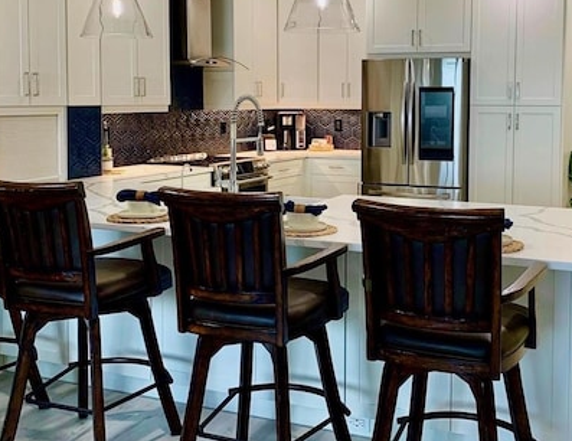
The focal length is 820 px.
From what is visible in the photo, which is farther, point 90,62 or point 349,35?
point 349,35

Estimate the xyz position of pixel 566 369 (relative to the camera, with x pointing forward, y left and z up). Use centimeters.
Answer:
(294, -99, -53)

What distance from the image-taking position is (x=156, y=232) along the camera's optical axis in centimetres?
304

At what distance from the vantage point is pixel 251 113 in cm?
737

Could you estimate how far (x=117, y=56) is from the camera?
17.0 feet

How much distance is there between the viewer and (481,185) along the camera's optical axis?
6423 millimetres

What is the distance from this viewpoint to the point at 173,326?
3.61 metres

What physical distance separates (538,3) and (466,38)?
0.59m

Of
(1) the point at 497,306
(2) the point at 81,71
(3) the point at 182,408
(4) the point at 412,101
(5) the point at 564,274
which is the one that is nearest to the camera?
(1) the point at 497,306

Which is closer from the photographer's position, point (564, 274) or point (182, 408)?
point (564, 274)

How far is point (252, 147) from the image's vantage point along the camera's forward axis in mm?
7594

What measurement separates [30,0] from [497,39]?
353 cm

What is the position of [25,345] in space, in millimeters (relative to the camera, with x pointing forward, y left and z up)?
(2965, 933, -444)

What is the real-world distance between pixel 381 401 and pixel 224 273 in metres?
0.61

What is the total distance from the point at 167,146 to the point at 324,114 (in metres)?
1.89

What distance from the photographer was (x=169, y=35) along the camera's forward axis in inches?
225

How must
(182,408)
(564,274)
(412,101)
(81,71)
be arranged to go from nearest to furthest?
(564,274)
(182,408)
(81,71)
(412,101)

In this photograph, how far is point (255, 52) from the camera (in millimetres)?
6749

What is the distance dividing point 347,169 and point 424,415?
4410mm

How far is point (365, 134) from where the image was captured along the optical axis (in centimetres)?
664

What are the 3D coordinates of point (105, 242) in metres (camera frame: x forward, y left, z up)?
(3.67, 0.80, -0.10)

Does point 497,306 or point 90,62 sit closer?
point 497,306

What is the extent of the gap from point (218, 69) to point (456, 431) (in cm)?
409
